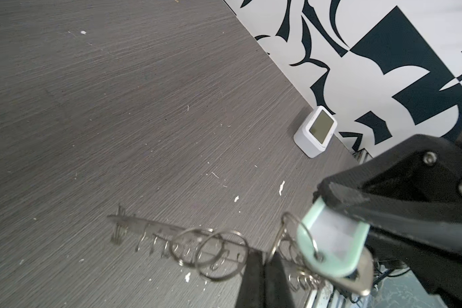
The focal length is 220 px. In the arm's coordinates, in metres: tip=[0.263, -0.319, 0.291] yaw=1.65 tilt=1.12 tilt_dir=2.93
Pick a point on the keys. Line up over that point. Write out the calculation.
Keys: pixel (332, 244)
Where the gripper would land: (153, 287)
Error right in the picture: about 0.018 m
Error up in the picture: about 0.006 m
Picture right, in the arm's axes = (cos(yaw), sin(yaw)) = (cos(1.65), sin(1.65)) = (-0.079, 0.997)
Picture up, in the arm's axes = (-sin(yaw), cos(yaw)) = (-0.997, -0.079)
Move = error right * picture right + error up * picture up = 0.018 * (-0.079, 0.997) + 0.006 * (-0.997, -0.079) = (-0.007, 0.017) m
Target = tip + move = (0.263, -0.319) + (-0.007, 0.017) = (0.256, -0.302) m
Length of the move = sqrt((-0.007)^2 + 0.017^2) = 0.018 m
Lined up to begin with (within 0.02 m)? 0.018 < 0.02, so yes
